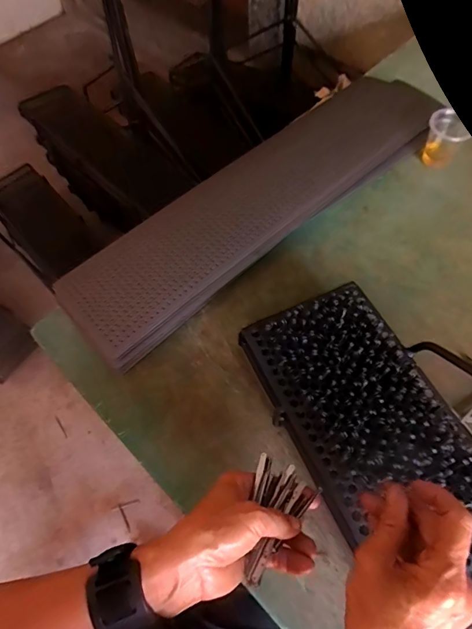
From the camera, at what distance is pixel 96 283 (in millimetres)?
495

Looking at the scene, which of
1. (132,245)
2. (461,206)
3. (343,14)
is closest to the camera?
(132,245)

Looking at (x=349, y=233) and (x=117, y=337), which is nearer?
(x=117, y=337)

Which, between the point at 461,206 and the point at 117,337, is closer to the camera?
the point at 117,337

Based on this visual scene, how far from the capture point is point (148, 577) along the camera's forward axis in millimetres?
262

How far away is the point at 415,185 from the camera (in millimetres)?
604

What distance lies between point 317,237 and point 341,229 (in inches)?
1.57

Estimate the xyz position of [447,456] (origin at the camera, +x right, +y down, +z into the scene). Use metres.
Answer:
(0.181, 0.121, 0.341)

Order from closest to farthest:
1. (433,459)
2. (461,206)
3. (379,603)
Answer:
1. (379,603)
2. (433,459)
3. (461,206)

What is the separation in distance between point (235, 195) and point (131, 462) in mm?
740

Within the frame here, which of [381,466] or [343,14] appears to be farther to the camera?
[343,14]

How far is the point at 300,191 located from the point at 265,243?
11.8 centimetres

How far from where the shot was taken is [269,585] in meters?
0.371

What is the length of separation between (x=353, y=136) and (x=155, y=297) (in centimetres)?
38.5

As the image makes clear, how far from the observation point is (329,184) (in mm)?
572

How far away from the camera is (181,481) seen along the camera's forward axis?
410mm

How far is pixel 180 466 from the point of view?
41.7 centimetres

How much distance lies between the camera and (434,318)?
0.504 m

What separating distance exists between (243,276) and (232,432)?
0.206 metres

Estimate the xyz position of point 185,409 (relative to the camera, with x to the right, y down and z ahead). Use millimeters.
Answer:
(-56, 106, 448)

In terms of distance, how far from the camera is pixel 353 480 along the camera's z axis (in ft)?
1.155

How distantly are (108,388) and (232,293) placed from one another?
0.192 metres

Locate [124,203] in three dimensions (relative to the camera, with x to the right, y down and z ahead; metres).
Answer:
(-0.302, -0.300, 1.083)
